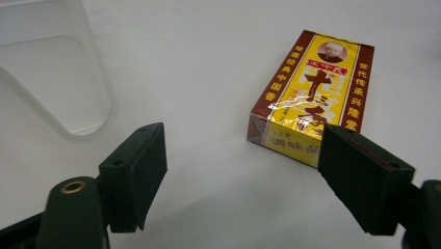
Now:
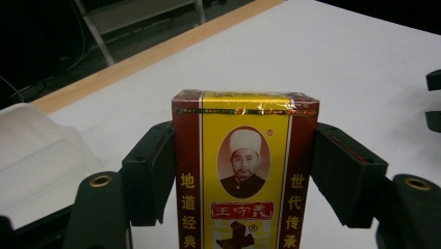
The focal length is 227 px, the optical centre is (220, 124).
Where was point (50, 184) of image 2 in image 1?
[30, 28]
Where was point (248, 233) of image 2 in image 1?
moved
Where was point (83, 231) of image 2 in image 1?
on the gripper
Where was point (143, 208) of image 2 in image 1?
on the gripper
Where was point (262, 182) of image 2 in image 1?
moved
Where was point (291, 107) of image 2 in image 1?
moved
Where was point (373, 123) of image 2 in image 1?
[416, 47]
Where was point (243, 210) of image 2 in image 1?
moved
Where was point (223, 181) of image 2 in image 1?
moved
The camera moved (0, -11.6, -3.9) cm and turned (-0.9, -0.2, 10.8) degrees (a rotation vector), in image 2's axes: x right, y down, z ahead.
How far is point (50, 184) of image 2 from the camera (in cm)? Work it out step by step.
Match in image 1: (30, 28)
Lens distortion: small
Without the rotation = (30, 28) rotated by (0.9, 0.2, -10.8) degrees = (15, 62)
Disparity in y = 62 − 184 = -122 px
Pixels from centre = 62 − 124 = -62 px
Depth = (focal length × move down − pixels from centre × move ahead) ÷ disparity = (227 × (-11.6) − (-62) × (-3.9)) ÷ (-122) = (-2633.2 − 241.8) ÷ (-122) = -2875 ÷ (-122) = 23.6 cm
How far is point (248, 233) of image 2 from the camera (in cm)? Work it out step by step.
Match in image 1: it moved, so can't triangulate
Depth by eye ≈ 9.8 cm
